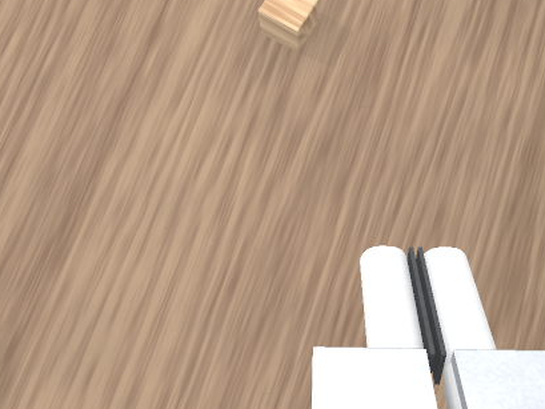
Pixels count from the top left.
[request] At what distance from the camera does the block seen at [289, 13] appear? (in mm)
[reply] The block seen at [289, 13] sits 352 mm from the camera.
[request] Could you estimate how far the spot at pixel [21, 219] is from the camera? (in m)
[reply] Measured from the camera, the spot at pixel [21, 219] is 0.364 m away.
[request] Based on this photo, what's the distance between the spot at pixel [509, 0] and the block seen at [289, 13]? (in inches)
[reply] Measured point to point, the spot at pixel [509, 0] and the block seen at [289, 13] are 6.4 in apart.
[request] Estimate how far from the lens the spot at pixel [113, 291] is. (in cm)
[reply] Seen from the camera, the spot at pixel [113, 291] lies at a depth of 35.2 cm.
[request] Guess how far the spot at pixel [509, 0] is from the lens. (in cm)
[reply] The z-distance from the camera to the spot at pixel [509, 0] is 37.9 cm.
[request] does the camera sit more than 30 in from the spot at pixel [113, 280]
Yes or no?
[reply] no
